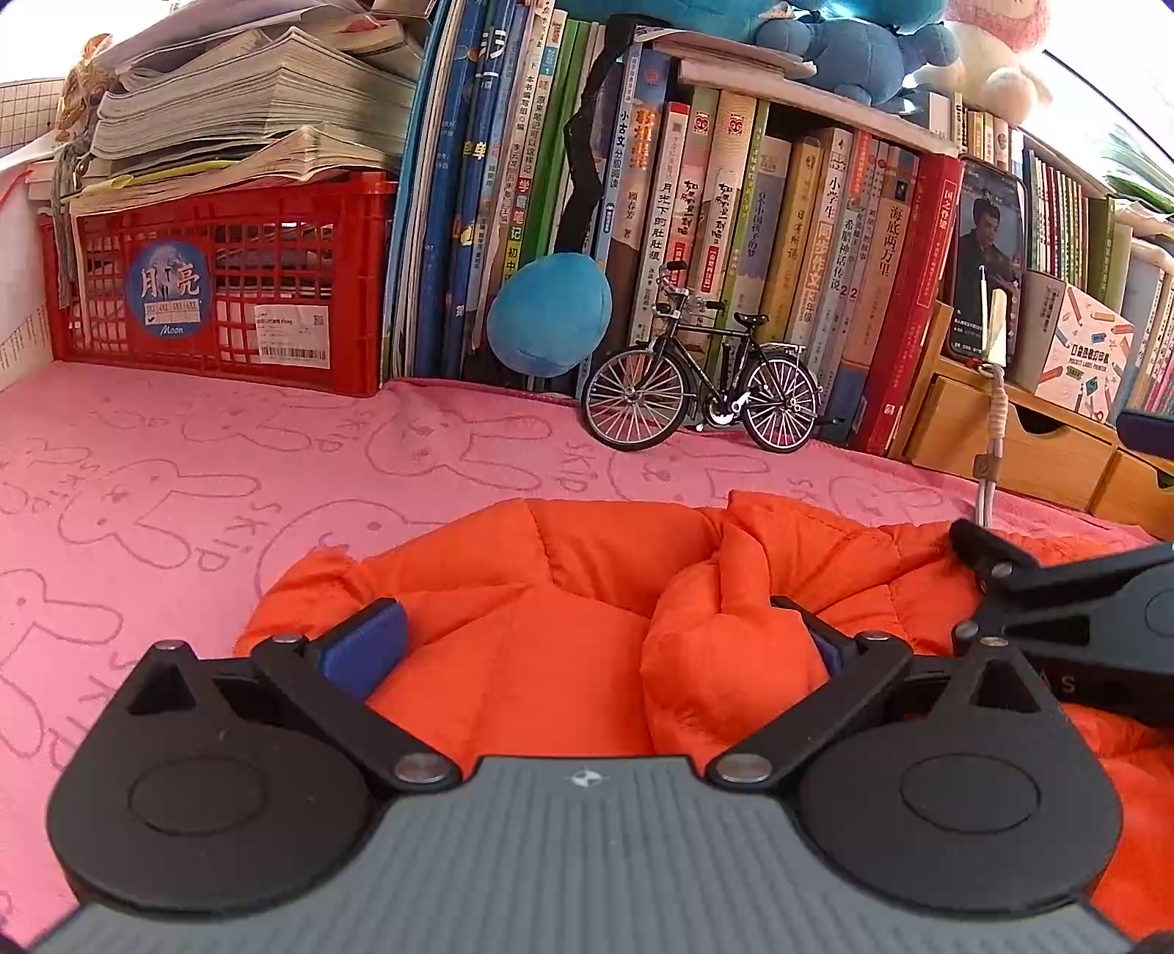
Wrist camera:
[request] To reach the pink cloth at (156, 501), which way would the blue plush ball at (548, 319) need to slide across the image, right or left?
[reply] left
[request] Measured against the tiny toy bicycle at (642, 392), does the red basket at (291, 260) sit left or right in the frame?
[reply] left
[request] Which way must the puffy orange jacket at (569, 627) move to reach the pink cloth at (156, 501), left or right?
[reply] left
[request] Does the blue plush ball at (548, 319) stay within the width that fits between gripper fingers opened to 4.9 cm? (Y/N)
[reply] N
[request] Along the camera's depth axis, is the blue plush ball at (548, 319) closer or farther than the puffy orange jacket at (569, 627)?
[reply] farther
[request] What depth direction, closer to the camera or farther from it, takes the tiny toy bicycle at (642, 392) to the pink cloth at (156, 501)?
[reply] closer
[request] If the red basket at (291, 260) stays put, does the puffy orange jacket at (569, 627) need a nudge closer to the camera or farther from the camera to meet it?
[reply] farther
